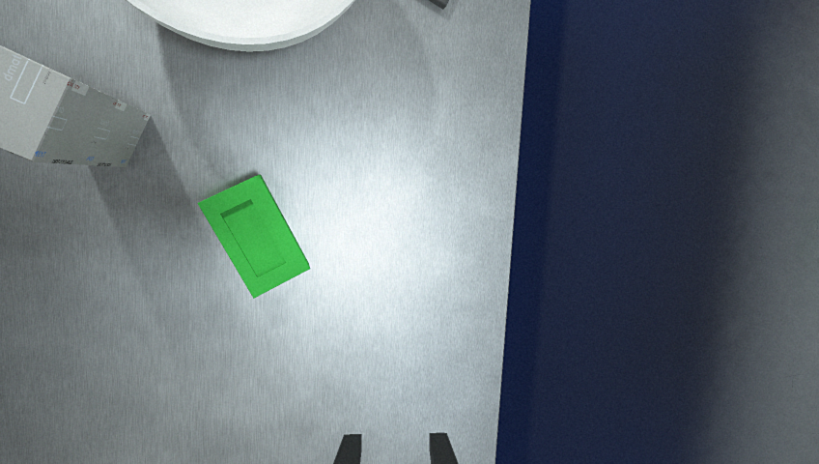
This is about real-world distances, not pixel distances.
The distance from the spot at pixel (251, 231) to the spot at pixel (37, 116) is 7.4 inches.
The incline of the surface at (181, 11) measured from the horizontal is 55°.
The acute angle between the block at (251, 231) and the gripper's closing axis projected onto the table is 64°.
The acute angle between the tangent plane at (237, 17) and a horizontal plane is 43°.
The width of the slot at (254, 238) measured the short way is 1.2 inches.
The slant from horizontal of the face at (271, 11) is 42°.
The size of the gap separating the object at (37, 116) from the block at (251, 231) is 2.8 inches.
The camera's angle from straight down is 18°.
